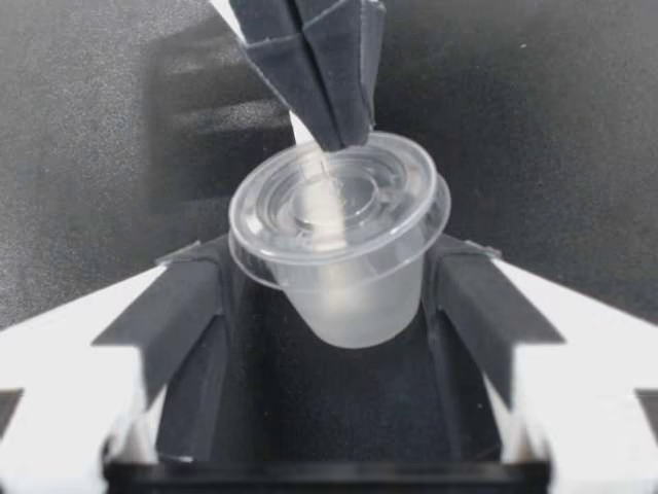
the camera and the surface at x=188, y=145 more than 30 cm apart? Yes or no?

no

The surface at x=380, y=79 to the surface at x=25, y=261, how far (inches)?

~4.3 in

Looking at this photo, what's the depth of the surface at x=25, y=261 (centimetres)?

~17.8 cm

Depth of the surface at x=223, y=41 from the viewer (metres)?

~0.189 m

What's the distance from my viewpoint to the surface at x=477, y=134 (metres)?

~0.164 m

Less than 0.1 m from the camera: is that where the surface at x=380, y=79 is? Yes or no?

no

